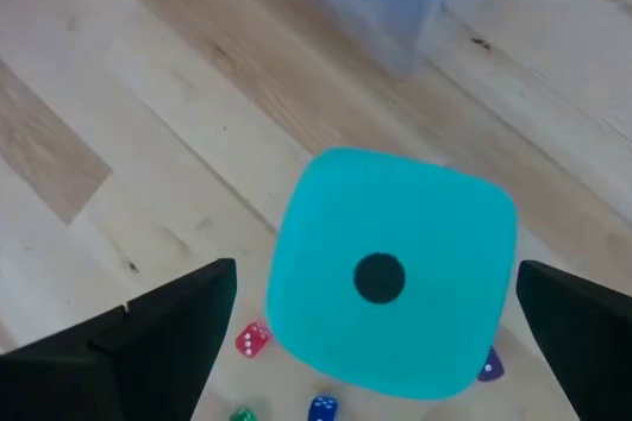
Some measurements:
Report fingertip-to-red die range. -> 12.3 cm
